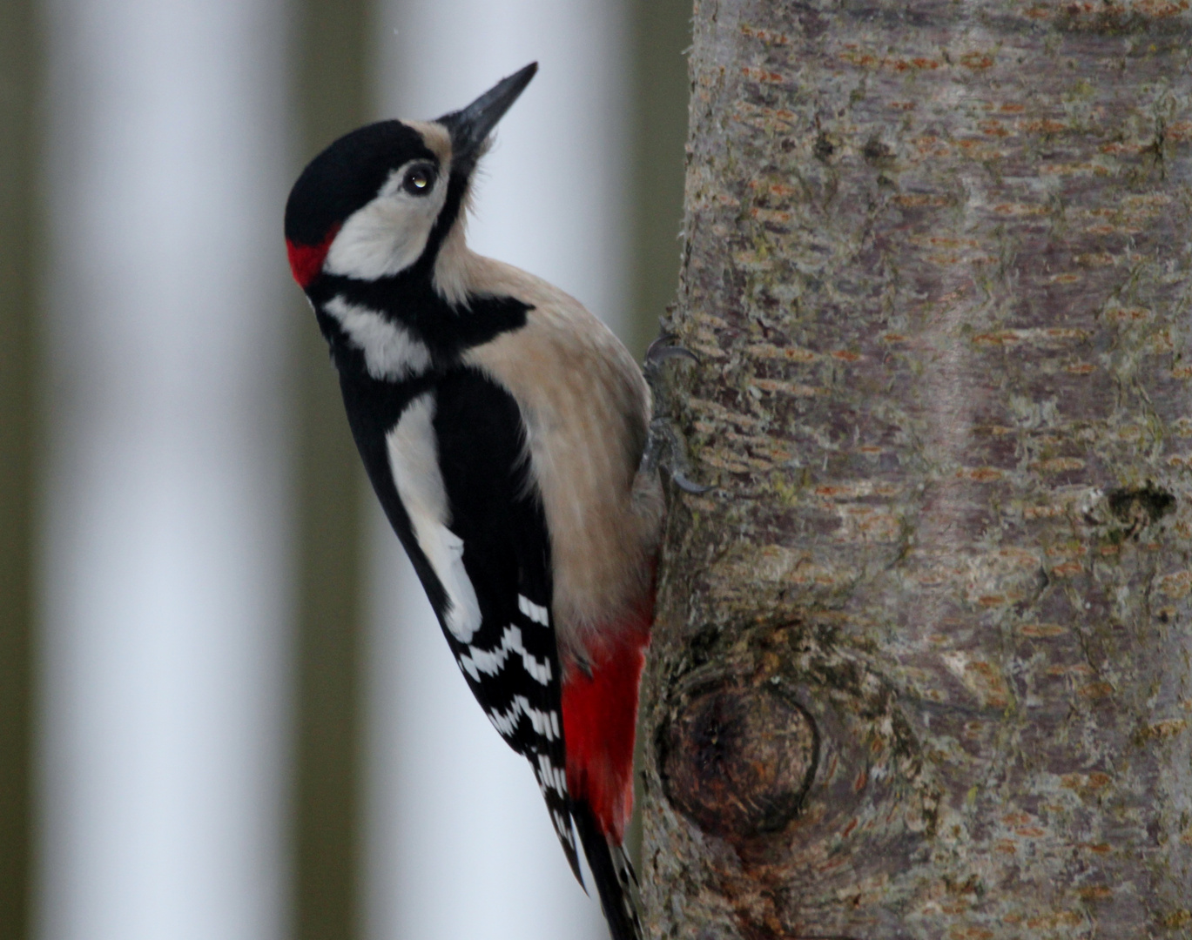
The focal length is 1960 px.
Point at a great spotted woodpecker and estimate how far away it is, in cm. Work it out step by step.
Position in the image: (494, 458)
Edges: (380, 124), (636, 934)
Span in the image = sqrt((636 - 380)^2 + (934 - 124)^2) = 849 px
Physical span ≈ 19.4 cm
Depth = focal length * physical span / span in the image = 1960 * 19.4 / 849 = 44.8 cm
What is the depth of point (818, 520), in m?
0.345
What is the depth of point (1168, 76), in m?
0.329
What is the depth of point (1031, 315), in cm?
33.1
